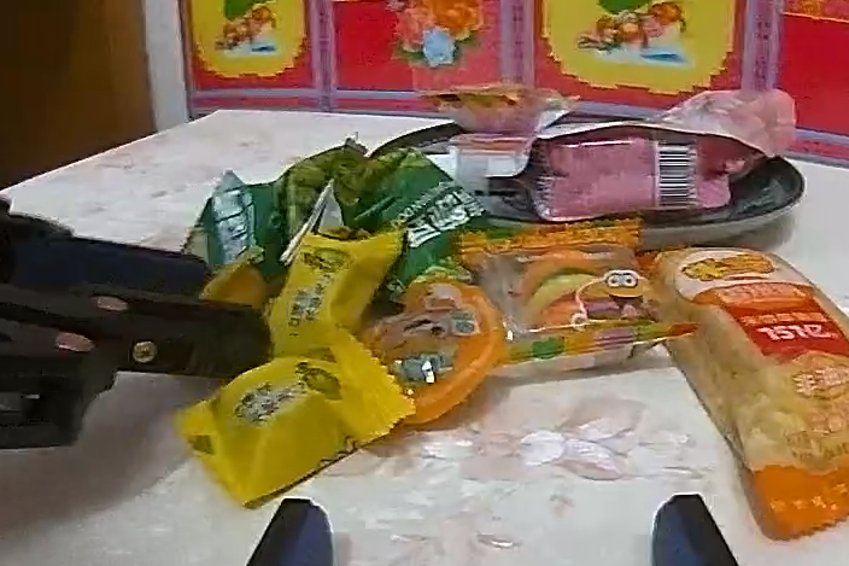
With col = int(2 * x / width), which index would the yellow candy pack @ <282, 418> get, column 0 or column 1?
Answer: column 0
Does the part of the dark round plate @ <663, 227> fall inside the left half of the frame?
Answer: no
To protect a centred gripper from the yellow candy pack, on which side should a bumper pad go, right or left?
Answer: left
